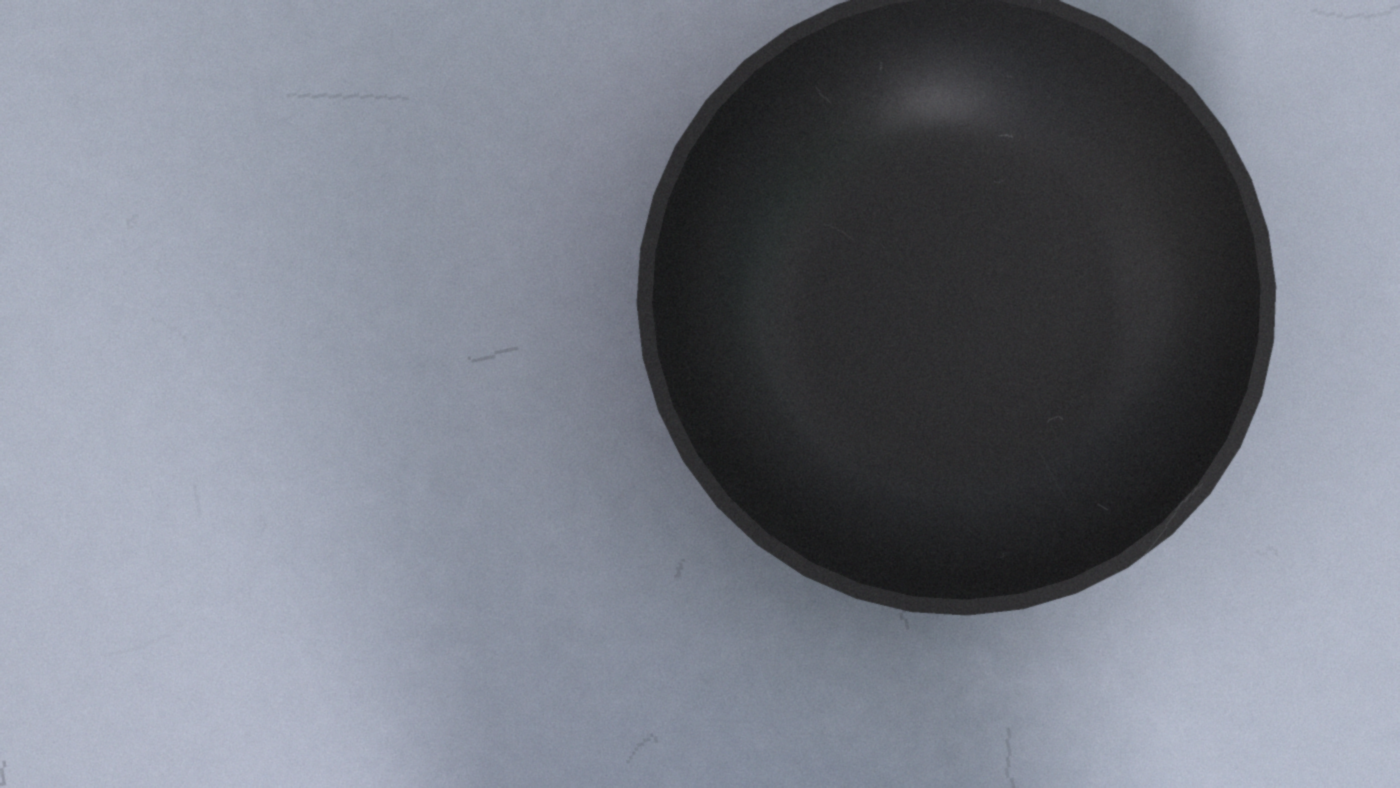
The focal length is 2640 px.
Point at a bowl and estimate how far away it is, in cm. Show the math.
Position in the image: (956, 301)
Edge pixels: (637, 308), (1274, 308)
Size in pixels = 1274 - 637 = 637 px
Actual size: about 12.1 cm
Distance from the camera = focal length * actual size / size in pixels = 2640 * 12.1 / 637 = 50.1 cm
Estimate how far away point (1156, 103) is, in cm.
51.3
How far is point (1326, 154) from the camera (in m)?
0.535
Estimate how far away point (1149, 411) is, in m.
0.519
